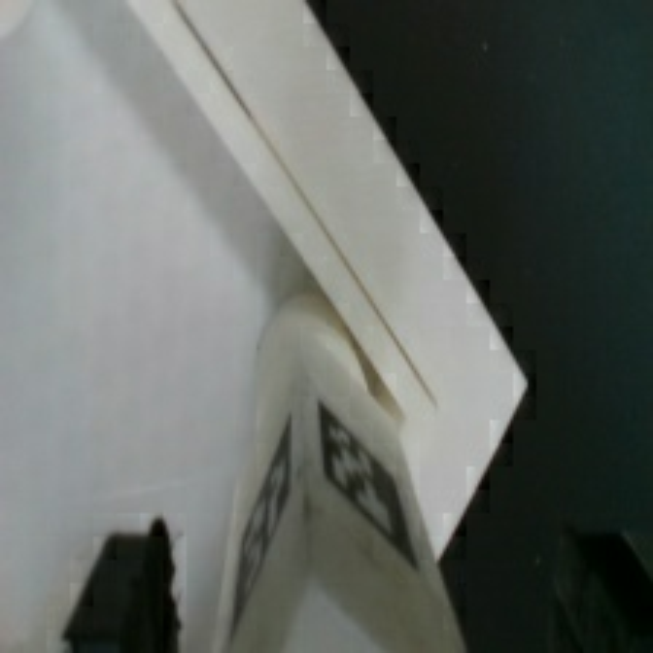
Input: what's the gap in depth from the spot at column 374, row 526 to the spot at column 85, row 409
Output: approximately 6.6 centimetres
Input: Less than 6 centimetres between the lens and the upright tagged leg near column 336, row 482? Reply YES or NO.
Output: NO
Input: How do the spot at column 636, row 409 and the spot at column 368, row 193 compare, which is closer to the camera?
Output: the spot at column 368, row 193
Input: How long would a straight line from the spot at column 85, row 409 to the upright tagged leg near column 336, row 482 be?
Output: approximately 10.3 centimetres
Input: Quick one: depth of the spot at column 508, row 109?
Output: approximately 15.5 centimetres
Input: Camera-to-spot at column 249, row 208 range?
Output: approximately 14.5 centimetres
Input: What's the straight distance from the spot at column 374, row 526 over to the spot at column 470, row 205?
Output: approximately 9.8 centimetres
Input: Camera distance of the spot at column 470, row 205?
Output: approximately 15.8 centimetres
